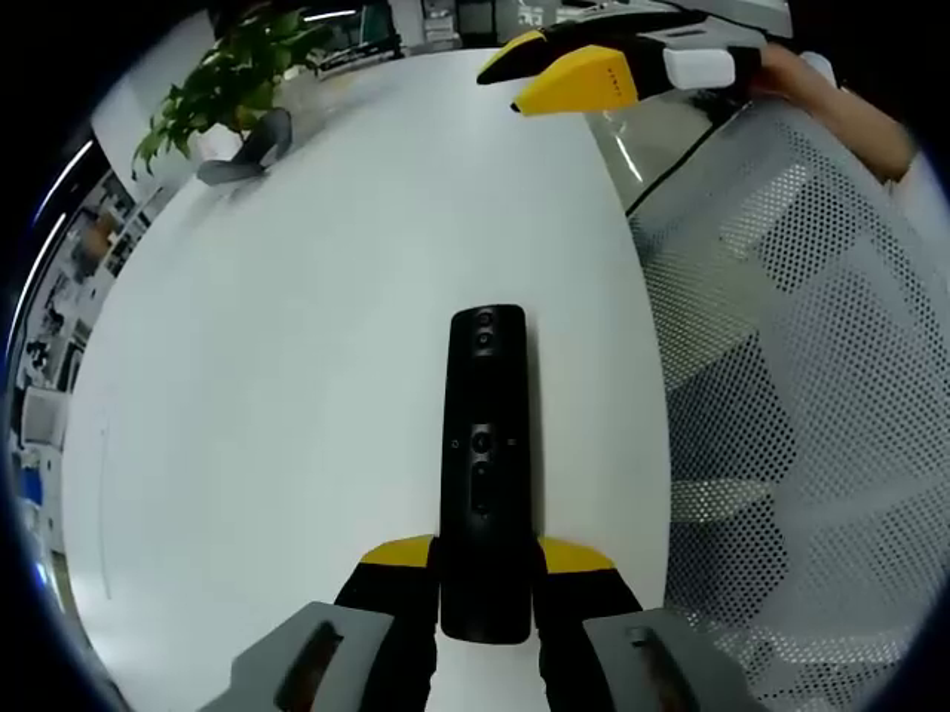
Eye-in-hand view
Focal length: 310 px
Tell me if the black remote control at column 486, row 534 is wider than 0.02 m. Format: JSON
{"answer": true}
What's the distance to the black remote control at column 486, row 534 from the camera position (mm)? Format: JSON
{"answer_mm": 107}
